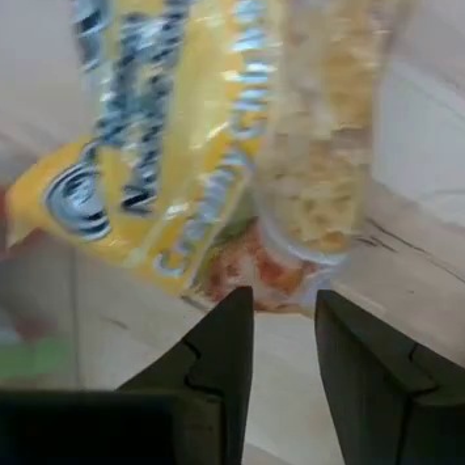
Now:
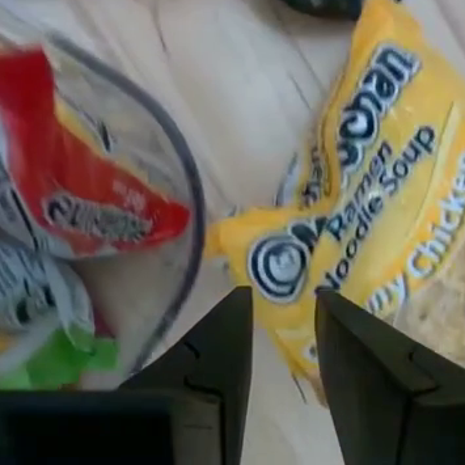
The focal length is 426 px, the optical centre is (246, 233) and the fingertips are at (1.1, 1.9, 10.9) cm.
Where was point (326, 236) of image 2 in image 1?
[107, 148]
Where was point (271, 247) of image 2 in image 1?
[66, 186]
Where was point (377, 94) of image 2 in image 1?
out of view
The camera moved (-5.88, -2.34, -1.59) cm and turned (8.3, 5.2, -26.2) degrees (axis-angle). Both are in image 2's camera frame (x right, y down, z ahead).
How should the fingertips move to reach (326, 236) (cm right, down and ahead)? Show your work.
Same point in image 1: (107, 148)
Lens distortion: small
With the camera's turn undone = (107, 148) rotated by (-8.3, -5.2, 26.2) degrees = (108, 146)
Shift in x = 108 − 326 = -218 px
Pixels from centre = 108 − 246 = -138 px
Depth = (focal length × move right − pixels from centre × move ahead) / shift = (426 × (-5.88) − (-138) × (-1.59)) / (-218) = (-2504.88 − 219.42) / (-218) = -2724.3 / (-218) = 12.5 cm
Right of the camera = (x − centre x) × depth / focal length = (326 − 246) × 12.5 / 426 = 2.3 cm
Down from the camera = (y − centre y) × depth / focal length = (236 − 233) × 12.5 / 426 = 0.1 cm
From the fingertips = (right, down, depth) − fingertips = (2.3, 0.1, 12.5) − (1.1, 1.9, 10.9) = (1.2, -1.8, 1.6) cm
Would closing now pinch that exact spot? no
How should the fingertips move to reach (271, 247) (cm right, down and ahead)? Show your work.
Same point in image 1: (66, 186)
Lens distortion: small
With the camera's turn undone = (66, 186) rotated by (-8.3, -5.2, 26.2) degrees = (51, 160)
Shift in x = 51 − 271 = -220 px
Pixels from centre = 51 − 246 = -195 px
Depth = (focal length × move right − pixels from centre × move ahead) / shift = (426 × (-5.88) − (-195) × (-1.59)) / (-220) = (-2504.88 − 310.05) / (-220) = -2814.93 / (-220) = 12.8 cm
Right of the camera = (x − centre x) × depth / focal length = (271 − 246) × 12.8 / 426 = 0.8 cm
Down from the camera = (y − centre y) × depth / focal length = (247 − 233) × 12.8 / 426 = 0.4 cm
From the fingertips = (right, down, depth) − fingertips = (0.8, 0.4, 12.8) − (1.1, 1.9, 10.9) = (-0.3, -1.5, 1.9) cm
Would closing now pinch that exact spot? no
